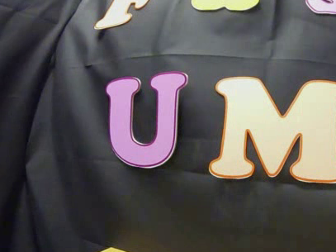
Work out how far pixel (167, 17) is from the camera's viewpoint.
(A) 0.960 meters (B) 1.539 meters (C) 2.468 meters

A

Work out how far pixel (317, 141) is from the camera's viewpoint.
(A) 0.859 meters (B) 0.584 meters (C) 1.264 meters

B

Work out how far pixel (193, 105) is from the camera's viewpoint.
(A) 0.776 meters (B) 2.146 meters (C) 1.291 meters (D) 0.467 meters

A

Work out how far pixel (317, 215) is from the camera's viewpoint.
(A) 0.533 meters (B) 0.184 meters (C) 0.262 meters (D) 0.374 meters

A

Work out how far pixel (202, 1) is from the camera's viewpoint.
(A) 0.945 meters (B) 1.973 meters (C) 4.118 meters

A

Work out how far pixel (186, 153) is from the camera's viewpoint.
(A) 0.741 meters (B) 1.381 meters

A

